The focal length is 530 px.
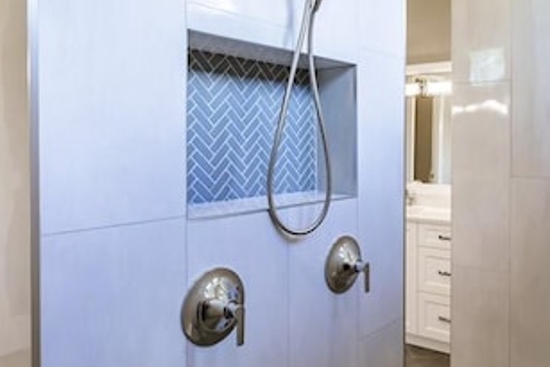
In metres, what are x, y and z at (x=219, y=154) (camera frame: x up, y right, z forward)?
(0.07, -0.12, 1.30)

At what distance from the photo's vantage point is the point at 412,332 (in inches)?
124

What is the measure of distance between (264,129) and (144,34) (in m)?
0.48

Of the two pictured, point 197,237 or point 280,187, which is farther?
point 280,187

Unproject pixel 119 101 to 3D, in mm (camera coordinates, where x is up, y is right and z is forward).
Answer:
(143, -255, 963)

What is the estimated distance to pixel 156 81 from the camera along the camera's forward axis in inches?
39.9

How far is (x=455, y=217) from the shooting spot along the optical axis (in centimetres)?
217

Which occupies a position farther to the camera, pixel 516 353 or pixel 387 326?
pixel 516 353

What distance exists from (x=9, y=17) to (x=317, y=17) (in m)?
0.65

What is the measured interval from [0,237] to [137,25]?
1.34 feet

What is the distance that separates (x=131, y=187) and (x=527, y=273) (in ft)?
5.25

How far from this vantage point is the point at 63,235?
0.90m

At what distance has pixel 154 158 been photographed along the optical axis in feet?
3.35

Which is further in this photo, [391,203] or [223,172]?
[391,203]

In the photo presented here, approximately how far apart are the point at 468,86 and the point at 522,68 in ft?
0.80

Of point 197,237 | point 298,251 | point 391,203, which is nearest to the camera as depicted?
point 197,237

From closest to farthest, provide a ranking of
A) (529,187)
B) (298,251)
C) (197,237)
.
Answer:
(197,237) → (298,251) → (529,187)

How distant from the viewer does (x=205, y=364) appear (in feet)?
3.70

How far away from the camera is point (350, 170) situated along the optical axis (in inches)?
56.6

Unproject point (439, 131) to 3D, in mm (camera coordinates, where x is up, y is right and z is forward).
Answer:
(346, 1101, 3351)

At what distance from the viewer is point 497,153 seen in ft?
6.57

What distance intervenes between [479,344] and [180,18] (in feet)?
5.94

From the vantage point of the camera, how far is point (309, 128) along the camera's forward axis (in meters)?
1.49
